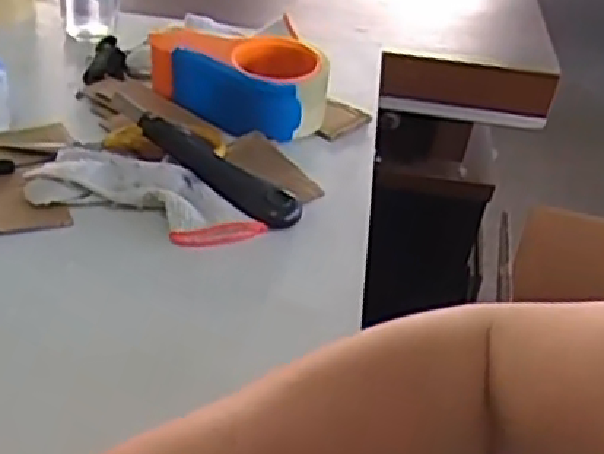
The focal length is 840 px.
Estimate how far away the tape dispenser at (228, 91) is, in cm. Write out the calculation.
Edges: (151, 77), (328, 91)
Actual span ≈ 15.6 cm
Span in pixels = √((328 − 151)² + (91 − 77)²) = 178 px
Distance = focal length × actual span ÷ span in pixels = 840 × 15.6 ÷ 178 = 73.6 cm
